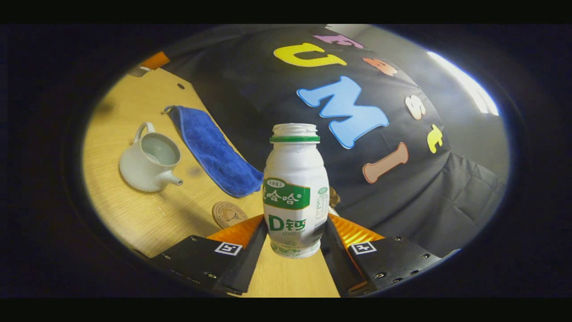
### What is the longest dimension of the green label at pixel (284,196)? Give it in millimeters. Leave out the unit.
39

